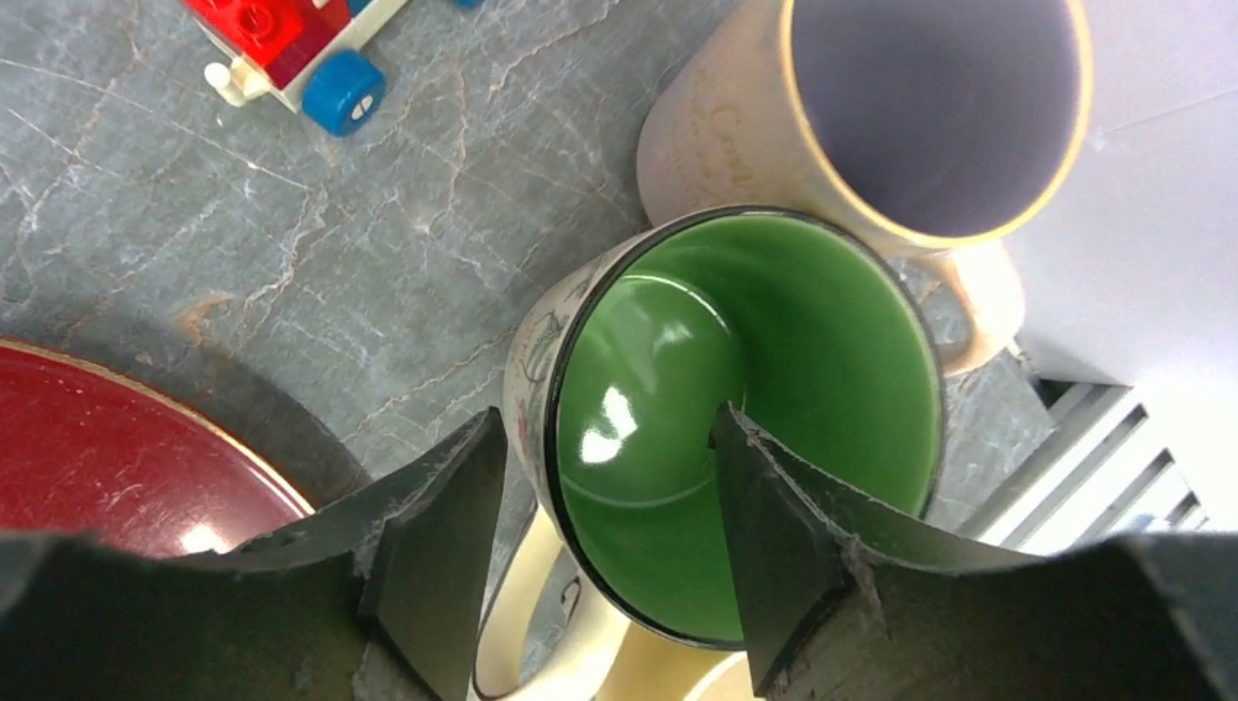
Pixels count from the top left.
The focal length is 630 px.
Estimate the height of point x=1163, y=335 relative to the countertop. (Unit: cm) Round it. It's 3 centimetres up.
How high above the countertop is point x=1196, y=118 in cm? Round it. It's 8 centimetres up.
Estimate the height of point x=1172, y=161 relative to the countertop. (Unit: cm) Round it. It's 6 centimetres up.
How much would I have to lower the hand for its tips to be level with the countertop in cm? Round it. The drop is 9 centimetres.
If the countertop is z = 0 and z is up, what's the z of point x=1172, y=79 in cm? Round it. It's 7 centimetres up.
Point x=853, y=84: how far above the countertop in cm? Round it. Its height is 5 centimetres.
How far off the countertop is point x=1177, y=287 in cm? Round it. Its height is 4 centimetres.
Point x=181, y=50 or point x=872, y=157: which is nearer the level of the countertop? It's point x=181, y=50.
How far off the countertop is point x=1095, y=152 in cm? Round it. Its height is 4 centimetres.
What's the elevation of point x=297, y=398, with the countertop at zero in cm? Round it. Its height is 0 centimetres.
